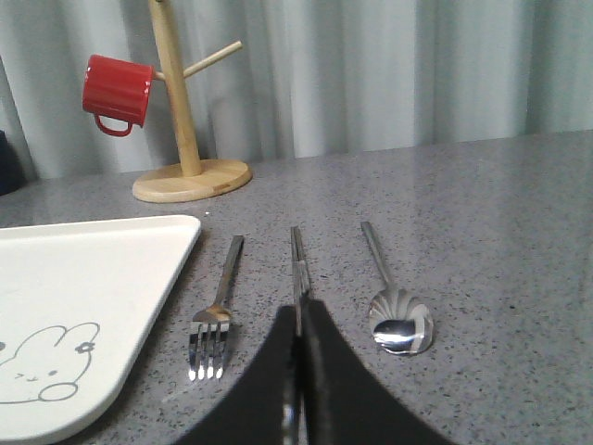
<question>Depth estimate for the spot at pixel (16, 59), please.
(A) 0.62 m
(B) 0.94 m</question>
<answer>(A) 0.62 m</answer>
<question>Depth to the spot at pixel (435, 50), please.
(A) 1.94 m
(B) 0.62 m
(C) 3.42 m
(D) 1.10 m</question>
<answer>(B) 0.62 m</answer>
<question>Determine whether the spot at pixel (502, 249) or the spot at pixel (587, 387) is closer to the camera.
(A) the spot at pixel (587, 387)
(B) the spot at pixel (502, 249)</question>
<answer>(A) the spot at pixel (587, 387)</answer>
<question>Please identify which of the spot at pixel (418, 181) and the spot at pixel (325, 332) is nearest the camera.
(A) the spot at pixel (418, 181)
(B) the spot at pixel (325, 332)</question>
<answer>(B) the spot at pixel (325, 332)</answer>
